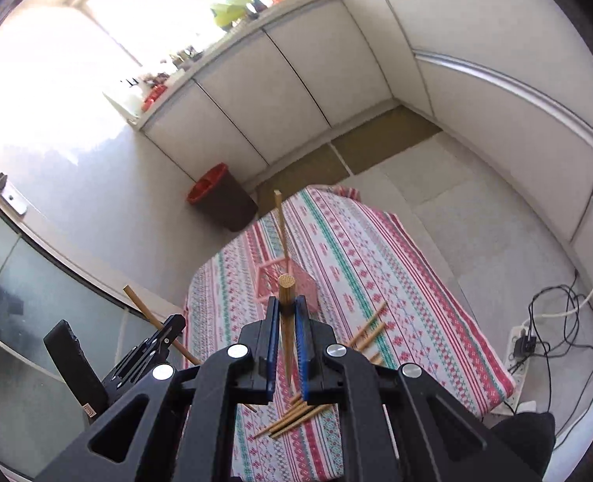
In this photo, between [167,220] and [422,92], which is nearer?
[422,92]

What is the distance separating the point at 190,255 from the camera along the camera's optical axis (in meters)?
0.990

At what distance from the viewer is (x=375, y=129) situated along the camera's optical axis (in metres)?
1.129

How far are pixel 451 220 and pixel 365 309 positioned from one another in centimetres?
49.1

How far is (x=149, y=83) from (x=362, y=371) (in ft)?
6.356

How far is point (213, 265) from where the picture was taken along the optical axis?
71.6 centimetres

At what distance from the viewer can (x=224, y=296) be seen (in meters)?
0.609

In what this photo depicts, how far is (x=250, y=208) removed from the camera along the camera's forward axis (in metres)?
1.239

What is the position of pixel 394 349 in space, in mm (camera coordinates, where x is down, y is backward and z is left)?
(167, -325, -153)

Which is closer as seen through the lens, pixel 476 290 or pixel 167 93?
pixel 476 290

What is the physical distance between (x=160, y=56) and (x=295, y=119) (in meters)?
1.151

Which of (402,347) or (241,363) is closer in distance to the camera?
(241,363)

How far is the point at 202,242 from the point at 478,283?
113.1 centimetres

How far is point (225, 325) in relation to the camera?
548 millimetres

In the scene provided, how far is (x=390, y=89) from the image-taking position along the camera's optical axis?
1045mm

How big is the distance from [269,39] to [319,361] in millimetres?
1214

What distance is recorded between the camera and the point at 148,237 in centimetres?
81.0

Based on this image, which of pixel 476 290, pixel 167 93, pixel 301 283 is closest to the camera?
pixel 301 283

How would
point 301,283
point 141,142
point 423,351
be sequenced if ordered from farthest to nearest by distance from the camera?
point 141,142 → point 301,283 → point 423,351

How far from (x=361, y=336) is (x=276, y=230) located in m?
0.359

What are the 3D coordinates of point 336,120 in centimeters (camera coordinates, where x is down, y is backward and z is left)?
(-64.9, -117.0, -21.9)

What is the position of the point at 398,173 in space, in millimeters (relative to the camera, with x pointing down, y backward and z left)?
(-273, -886, -410)

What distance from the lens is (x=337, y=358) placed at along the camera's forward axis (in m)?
0.068
